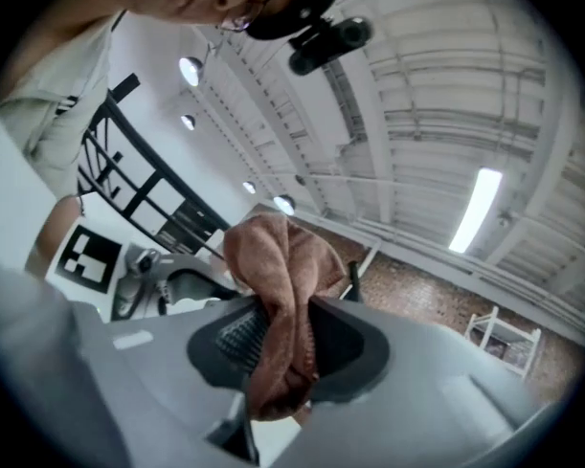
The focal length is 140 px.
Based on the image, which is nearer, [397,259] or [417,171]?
[417,171]

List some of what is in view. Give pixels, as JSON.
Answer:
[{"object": "bunched brown cloth", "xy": [281, 275]}]

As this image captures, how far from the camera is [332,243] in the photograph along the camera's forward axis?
131.74 inches

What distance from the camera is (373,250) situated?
257.2 centimetres

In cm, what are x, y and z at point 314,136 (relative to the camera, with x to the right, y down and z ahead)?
(36.1, -157.4, 203.5)

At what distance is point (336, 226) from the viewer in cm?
351.2

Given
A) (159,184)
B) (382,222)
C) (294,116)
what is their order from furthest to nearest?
1. (159,184)
2. (382,222)
3. (294,116)

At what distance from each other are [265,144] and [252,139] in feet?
1.965

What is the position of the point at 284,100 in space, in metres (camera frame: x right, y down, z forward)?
(-0.127, -2.310, 1.943)

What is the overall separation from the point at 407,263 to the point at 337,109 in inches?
105.72

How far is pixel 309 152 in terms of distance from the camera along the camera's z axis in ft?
8.960

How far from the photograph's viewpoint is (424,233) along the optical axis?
2138 mm

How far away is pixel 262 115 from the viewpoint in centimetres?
218.7

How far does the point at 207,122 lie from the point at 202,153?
1180 mm

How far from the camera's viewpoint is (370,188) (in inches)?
91.86

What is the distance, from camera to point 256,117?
9.062 ft

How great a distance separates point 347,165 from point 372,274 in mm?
2022

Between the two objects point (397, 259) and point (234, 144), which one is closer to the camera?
point (397, 259)
